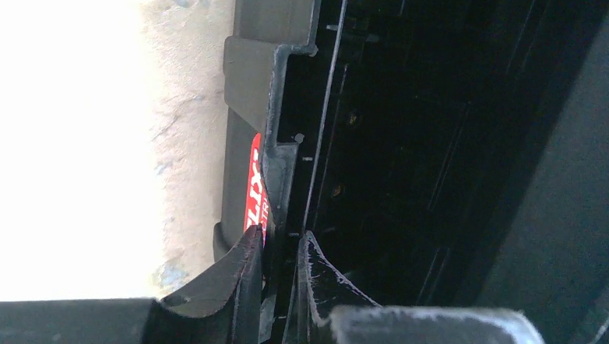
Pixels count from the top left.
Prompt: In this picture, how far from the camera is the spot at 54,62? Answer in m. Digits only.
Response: 0.164

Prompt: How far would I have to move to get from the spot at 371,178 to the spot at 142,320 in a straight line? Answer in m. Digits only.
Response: 0.231

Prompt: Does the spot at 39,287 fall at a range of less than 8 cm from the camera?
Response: No

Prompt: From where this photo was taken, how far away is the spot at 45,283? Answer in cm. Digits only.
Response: 20.4

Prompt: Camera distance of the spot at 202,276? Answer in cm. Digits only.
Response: 8.9

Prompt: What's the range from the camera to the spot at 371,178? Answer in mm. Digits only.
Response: 255

